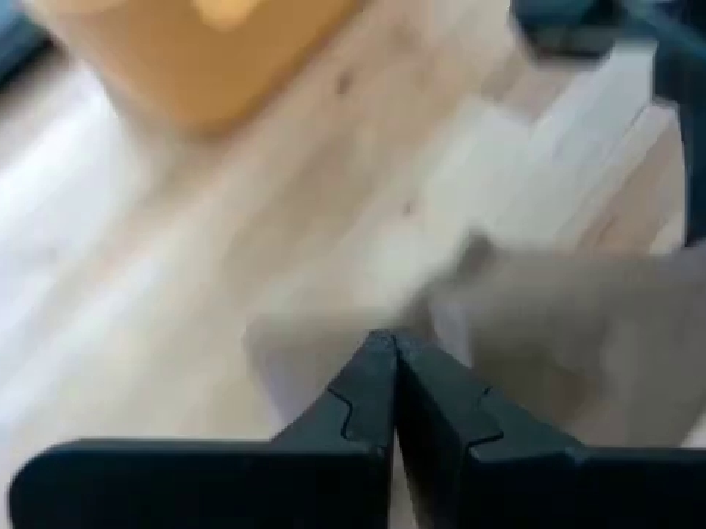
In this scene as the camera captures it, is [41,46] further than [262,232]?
Yes

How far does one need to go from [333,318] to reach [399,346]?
16.0cm

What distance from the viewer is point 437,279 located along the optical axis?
0.830ft

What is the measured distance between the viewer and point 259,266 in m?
0.27

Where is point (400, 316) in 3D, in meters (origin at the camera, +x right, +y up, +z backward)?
(0.025, -0.027, -0.248)

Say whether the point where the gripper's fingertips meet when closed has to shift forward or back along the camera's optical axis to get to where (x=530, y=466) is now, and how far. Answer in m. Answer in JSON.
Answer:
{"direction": "back", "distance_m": 0.067}

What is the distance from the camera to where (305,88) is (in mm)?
311

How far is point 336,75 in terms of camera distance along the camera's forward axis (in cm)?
31.2

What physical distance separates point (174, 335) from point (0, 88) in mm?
247

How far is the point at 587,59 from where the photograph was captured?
0.711 ft

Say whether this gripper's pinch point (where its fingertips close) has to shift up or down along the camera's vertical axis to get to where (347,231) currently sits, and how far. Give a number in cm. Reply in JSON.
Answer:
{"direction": "up", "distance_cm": 3.9}

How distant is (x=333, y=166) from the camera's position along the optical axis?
0.29 m

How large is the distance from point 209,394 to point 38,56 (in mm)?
296

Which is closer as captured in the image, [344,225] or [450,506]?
[450,506]

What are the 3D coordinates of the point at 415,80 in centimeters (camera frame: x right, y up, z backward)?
(3.9, 11.7, -30.3)

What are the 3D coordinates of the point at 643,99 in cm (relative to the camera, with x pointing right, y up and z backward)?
(16.8, 9.6, -27.8)

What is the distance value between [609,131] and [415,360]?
9.78 inches

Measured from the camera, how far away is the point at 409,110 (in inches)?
11.59

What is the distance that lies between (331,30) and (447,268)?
0.611 ft

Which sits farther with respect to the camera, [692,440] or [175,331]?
[175,331]

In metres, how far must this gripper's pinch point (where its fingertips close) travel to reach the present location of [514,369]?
0.09

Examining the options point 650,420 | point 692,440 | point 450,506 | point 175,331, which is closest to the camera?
point 450,506

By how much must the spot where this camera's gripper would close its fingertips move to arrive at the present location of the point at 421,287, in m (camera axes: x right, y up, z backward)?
(0.028, 0.008, -0.143)

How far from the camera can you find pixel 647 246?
0.25 m

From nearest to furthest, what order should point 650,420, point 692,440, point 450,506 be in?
point 450,506
point 650,420
point 692,440

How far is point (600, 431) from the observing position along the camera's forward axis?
0.18m
